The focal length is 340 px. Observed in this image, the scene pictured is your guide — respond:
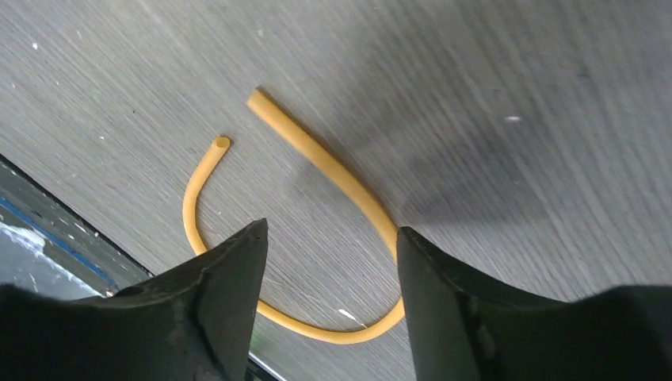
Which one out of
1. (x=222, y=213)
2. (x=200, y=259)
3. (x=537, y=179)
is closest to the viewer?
(x=200, y=259)

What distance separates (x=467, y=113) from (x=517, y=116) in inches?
0.60

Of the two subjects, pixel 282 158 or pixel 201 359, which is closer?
pixel 201 359

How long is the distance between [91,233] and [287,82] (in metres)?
0.241

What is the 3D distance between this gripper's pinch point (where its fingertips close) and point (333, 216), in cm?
2.1

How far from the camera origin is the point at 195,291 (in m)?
0.076

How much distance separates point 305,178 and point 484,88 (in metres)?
0.084

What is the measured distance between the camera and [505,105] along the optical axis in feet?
0.360

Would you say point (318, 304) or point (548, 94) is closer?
point (548, 94)

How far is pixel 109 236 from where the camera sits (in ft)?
0.877

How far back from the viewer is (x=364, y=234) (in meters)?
0.171

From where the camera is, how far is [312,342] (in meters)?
0.271

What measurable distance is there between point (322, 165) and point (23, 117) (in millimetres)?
191

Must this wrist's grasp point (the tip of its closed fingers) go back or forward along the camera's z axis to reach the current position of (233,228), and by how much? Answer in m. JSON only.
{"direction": "forward", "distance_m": 0.056}

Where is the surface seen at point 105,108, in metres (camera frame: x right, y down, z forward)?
(-0.119, -0.042, 0.173)

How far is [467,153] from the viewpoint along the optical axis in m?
0.125

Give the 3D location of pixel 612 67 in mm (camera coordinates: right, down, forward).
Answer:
(76, -35, 94)

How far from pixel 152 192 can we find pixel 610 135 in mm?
224

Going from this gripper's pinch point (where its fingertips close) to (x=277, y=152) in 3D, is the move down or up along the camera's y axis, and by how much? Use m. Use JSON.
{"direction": "up", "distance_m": 0.035}

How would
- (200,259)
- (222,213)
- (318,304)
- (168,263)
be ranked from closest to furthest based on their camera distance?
1. (200,259)
2. (222,213)
3. (318,304)
4. (168,263)

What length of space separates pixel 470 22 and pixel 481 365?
89mm

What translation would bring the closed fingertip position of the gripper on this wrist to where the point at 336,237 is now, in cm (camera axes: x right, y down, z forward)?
(0.2, 0.7, 3.0)

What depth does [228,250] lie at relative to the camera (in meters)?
0.107

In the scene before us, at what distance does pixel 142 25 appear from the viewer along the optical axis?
0.135 meters

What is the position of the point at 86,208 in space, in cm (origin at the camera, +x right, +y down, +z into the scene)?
(-18.4, 1.2, 24.9)

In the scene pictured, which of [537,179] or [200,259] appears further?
[537,179]

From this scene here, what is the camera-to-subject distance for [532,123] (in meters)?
0.111
